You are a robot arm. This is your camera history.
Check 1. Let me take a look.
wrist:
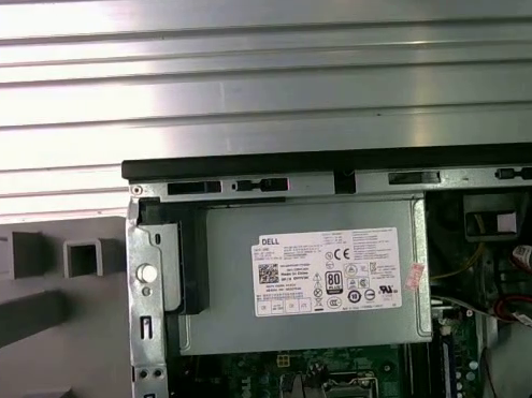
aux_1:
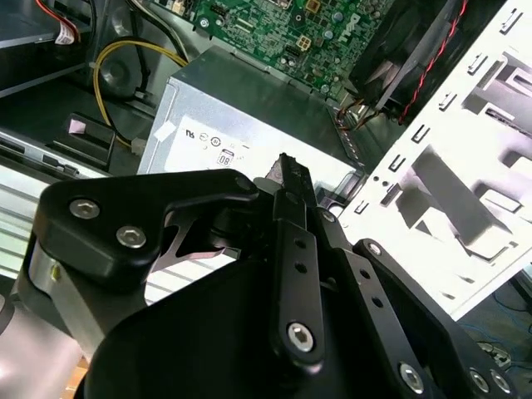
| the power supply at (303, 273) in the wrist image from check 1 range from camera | 0.221 m |
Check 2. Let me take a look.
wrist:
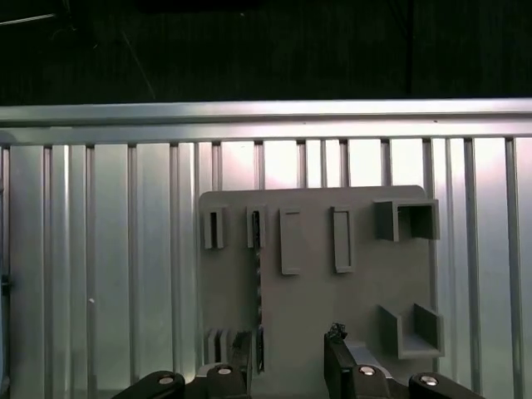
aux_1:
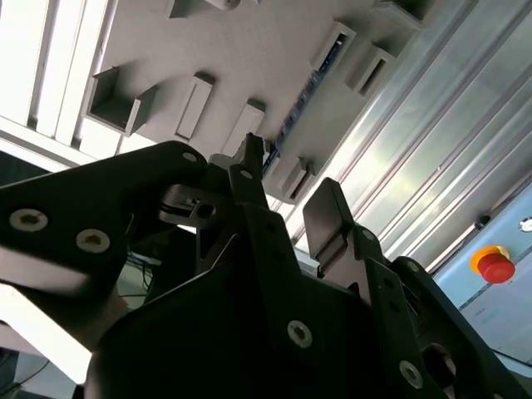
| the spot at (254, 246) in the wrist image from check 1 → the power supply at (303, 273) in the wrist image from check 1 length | 0.029 m |
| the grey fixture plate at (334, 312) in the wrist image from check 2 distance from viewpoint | 0.299 m |
